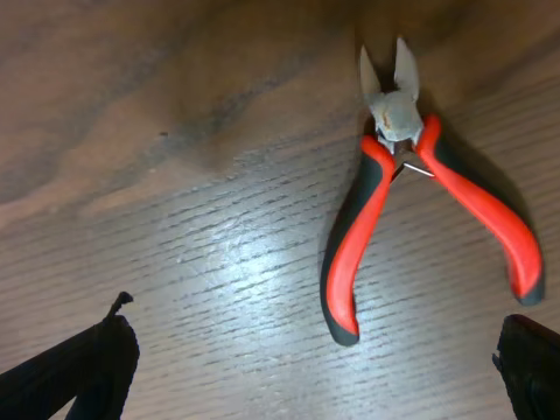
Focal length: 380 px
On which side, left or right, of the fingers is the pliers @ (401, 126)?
right
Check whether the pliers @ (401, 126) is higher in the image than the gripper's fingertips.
yes
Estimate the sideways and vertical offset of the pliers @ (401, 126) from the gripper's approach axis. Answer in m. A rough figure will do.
right 0.03, up 0.05
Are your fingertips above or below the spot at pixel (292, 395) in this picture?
above
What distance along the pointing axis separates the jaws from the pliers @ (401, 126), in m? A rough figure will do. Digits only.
0.04
